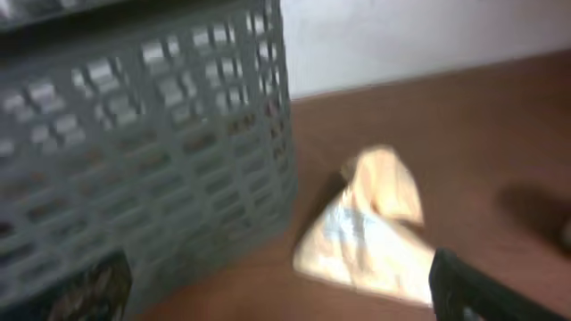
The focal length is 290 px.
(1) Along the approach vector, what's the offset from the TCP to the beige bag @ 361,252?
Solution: 0.134 m
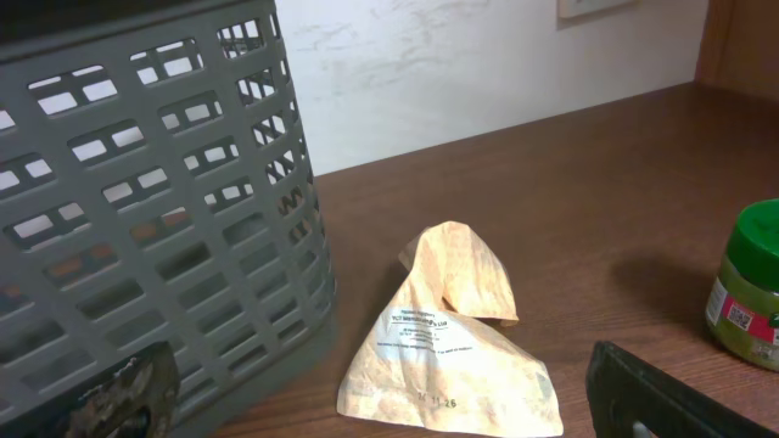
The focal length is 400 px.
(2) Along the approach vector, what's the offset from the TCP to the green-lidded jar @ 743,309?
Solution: 0.116 m
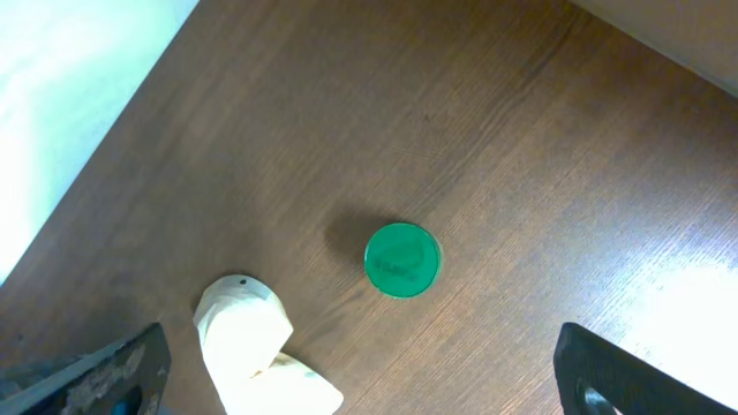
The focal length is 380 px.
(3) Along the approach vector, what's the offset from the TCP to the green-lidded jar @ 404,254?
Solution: 0.209 m
